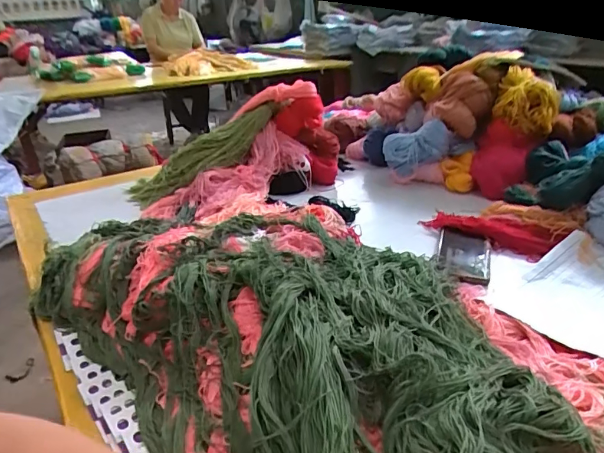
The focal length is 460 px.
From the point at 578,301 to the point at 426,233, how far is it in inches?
9.67

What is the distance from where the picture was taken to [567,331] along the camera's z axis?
0.547 meters

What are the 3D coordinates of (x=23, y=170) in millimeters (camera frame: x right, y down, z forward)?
(-1523, -308, 2493)

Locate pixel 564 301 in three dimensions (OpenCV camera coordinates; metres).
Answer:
(0.340, 0.097, 0.590)

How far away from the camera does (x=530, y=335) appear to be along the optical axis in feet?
1.514

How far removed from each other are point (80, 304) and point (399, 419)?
0.434 meters

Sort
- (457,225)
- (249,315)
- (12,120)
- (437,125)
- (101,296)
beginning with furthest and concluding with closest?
(12,120)
(437,125)
(457,225)
(101,296)
(249,315)

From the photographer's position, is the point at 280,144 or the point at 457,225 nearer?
the point at 457,225

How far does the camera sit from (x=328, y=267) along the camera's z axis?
0.561m

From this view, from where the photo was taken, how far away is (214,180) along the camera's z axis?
898mm

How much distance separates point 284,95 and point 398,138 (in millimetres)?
252

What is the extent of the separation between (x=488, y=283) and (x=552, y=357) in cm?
19.9

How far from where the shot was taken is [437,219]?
0.790 meters

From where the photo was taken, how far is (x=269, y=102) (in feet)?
3.116

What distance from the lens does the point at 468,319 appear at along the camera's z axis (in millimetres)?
470

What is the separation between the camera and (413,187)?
37.94 inches

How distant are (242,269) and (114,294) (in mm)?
181

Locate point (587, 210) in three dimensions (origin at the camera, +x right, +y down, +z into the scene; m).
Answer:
(0.425, -0.023, 0.679)

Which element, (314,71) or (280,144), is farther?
(314,71)

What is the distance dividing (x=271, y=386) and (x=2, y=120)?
231.5cm

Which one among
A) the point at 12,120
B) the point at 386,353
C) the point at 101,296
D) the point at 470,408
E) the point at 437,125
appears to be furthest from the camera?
the point at 12,120

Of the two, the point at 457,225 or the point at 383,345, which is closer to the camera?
the point at 383,345

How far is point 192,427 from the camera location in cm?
40.2
